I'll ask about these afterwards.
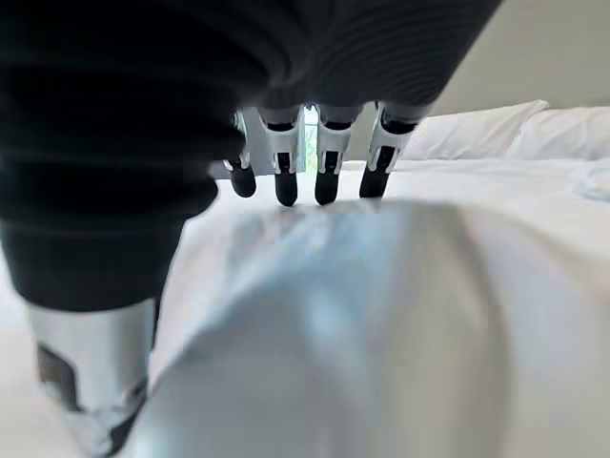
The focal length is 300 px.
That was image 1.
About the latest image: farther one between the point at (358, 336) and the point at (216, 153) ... point at (358, 336)
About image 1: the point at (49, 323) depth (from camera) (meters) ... 0.061
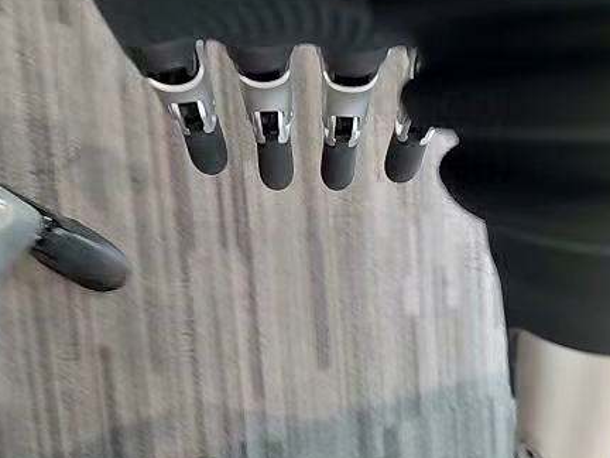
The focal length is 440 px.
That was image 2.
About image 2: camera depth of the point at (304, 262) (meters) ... 0.667
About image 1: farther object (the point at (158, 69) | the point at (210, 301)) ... point at (210, 301)
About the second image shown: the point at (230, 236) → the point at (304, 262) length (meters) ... 0.116
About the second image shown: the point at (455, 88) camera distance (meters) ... 0.064
